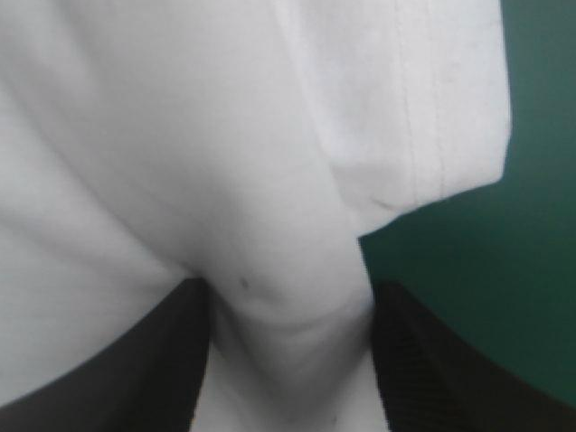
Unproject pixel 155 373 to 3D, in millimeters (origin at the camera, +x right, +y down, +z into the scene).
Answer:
(-23, 28, 80)

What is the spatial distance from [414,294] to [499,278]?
2.2cm

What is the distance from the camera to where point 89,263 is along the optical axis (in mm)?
116

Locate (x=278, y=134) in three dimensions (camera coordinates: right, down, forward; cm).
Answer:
(-0.2, -1.7, 9.4)

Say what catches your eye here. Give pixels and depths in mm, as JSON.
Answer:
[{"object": "sleeve hem", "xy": [449, 135], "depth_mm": 103}]

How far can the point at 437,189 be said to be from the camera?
108 millimetres

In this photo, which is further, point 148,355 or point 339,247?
point 339,247

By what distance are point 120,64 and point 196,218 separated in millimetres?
36

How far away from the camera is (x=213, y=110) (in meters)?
0.090

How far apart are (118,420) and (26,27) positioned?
0.262ft

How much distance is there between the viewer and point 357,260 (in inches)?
4.34

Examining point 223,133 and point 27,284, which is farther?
point 27,284

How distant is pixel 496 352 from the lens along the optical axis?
0.417 feet

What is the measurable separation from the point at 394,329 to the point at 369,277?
0.77 inches

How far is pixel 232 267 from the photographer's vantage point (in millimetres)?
105

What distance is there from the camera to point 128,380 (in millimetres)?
74

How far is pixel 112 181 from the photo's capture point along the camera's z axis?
106 millimetres
